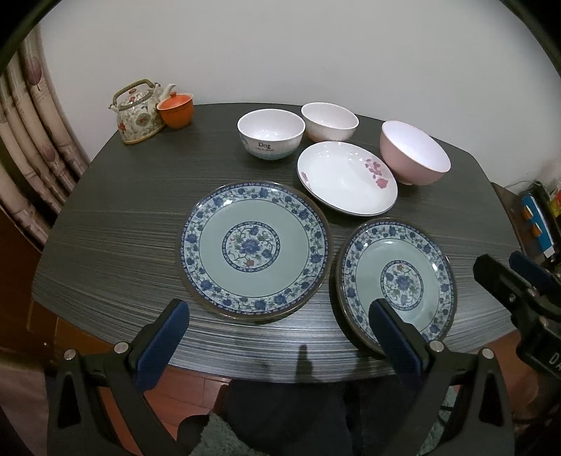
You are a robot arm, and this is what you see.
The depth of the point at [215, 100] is 48.1 cm.
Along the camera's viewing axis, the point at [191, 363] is 19.7 cm out.
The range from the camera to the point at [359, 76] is 39.8 cm.
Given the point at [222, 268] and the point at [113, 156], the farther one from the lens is the point at [113, 156].
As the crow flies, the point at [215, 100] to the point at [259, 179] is 34.7 cm.
